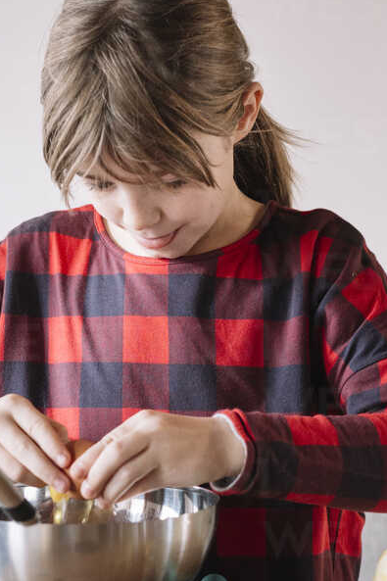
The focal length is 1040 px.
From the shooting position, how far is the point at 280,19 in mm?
2580

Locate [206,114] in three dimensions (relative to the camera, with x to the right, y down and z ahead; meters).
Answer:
(0.01, -0.20, 1.22)

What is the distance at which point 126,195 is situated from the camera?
121 cm

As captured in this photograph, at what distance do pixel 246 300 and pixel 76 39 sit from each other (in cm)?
40

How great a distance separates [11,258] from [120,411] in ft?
0.88

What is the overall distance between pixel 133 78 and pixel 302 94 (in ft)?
4.83

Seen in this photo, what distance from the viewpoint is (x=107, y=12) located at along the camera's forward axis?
1223 mm

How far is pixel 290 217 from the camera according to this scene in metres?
1.45

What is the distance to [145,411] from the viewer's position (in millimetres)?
1001

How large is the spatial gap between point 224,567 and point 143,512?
22cm

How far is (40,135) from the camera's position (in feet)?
8.62

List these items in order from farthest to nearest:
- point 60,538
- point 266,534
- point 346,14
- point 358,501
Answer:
1. point 346,14
2. point 266,534
3. point 358,501
4. point 60,538

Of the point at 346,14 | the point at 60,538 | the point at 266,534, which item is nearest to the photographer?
the point at 60,538

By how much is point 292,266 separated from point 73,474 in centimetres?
51

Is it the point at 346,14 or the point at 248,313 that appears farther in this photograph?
the point at 346,14

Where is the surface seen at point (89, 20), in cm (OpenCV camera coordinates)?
(-12, -31, 122)

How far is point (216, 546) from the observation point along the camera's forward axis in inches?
53.1

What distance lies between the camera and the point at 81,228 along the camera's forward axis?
1484mm

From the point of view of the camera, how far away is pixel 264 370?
137cm

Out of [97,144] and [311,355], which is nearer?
[97,144]

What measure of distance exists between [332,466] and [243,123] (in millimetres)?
491

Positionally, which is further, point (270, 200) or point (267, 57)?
point (267, 57)

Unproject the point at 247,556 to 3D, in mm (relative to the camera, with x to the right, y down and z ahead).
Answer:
(71, 350, 1343)
